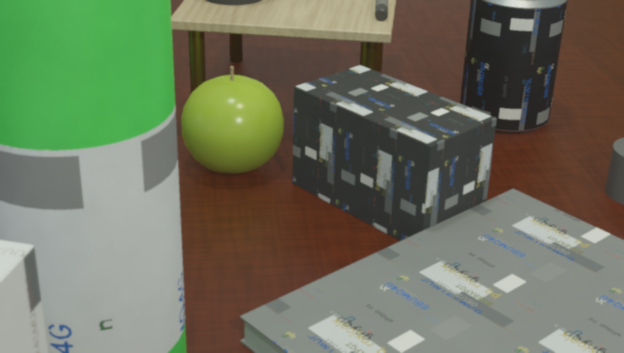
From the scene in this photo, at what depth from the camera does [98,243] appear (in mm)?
395

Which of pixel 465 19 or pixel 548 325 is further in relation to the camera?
pixel 465 19

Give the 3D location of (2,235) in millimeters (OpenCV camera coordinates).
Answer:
(-129, 25, 398)

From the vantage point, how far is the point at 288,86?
0.845 metres

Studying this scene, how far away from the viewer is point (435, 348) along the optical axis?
19.32 inches

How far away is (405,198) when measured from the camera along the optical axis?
600 millimetres

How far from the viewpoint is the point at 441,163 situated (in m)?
0.584

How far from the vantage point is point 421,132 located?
586 mm

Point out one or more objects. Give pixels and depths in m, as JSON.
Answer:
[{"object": "box", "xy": [389, 150], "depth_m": 0.597}]

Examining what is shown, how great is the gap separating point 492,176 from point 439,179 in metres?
0.124

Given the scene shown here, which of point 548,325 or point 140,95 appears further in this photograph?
point 548,325

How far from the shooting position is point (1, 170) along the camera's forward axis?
15.02 inches

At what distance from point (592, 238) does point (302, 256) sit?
0.181 m

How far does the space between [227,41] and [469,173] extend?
404mm

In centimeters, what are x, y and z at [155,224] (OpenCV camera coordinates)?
(-6.7, 2.1, 41.1)

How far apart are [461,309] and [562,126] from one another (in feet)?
1.020

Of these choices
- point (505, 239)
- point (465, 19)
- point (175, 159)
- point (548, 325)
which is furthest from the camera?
point (465, 19)

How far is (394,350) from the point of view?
48.8 cm
